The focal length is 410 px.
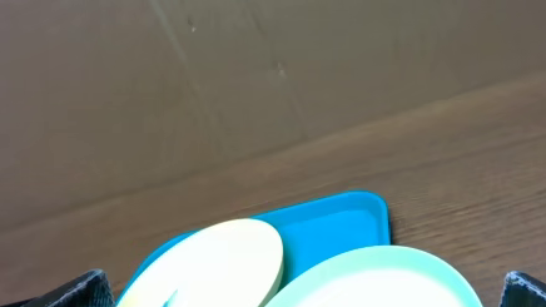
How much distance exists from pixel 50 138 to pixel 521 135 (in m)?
0.777

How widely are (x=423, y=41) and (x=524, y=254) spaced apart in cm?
33.9

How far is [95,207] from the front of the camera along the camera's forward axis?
0.813m

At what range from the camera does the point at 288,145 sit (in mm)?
674

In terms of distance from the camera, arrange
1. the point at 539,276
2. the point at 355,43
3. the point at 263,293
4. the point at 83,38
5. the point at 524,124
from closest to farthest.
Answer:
the point at 539,276, the point at 263,293, the point at 524,124, the point at 355,43, the point at 83,38

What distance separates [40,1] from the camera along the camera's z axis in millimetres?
656

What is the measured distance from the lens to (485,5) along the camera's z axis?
19.83 inches

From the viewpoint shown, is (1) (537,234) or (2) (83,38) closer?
(1) (537,234)

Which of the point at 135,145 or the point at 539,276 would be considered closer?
the point at 539,276

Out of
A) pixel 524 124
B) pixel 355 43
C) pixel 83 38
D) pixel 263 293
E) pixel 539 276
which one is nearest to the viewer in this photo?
pixel 539 276

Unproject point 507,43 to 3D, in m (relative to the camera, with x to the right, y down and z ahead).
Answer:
(0.316, -0.148, 0.518)

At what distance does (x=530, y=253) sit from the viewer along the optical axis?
29.6cm

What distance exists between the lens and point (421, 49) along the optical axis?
1.805 feet

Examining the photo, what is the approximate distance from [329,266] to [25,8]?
63.8cm

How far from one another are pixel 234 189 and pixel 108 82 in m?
0.289

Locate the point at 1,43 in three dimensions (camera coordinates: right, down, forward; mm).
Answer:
(-454, -186, 710)

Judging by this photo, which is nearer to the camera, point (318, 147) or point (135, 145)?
point (318, 147)

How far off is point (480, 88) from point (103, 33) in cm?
57.9

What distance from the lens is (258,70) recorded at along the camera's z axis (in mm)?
624

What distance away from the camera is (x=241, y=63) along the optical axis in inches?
24.60

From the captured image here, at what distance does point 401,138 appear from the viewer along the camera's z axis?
0.543m

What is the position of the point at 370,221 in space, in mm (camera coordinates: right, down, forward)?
(100, 69, 411)

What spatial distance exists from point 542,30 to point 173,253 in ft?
1.788
